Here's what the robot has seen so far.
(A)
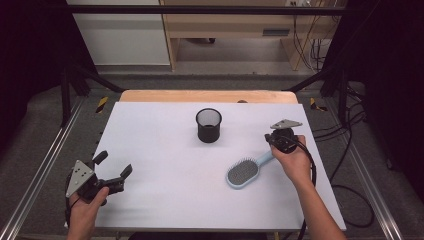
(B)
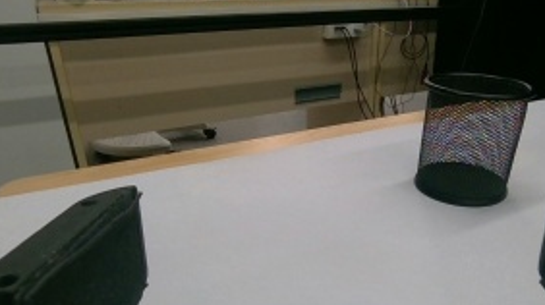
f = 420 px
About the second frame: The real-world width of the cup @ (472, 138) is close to 0.077 metres.
